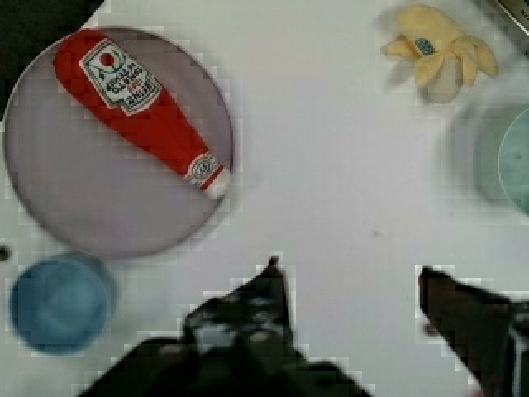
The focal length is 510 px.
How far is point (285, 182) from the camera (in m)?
0.60
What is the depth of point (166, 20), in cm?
58.9
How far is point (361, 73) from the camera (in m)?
0.60
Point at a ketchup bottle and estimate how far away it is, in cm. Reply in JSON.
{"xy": [101, 76], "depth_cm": 52.5}
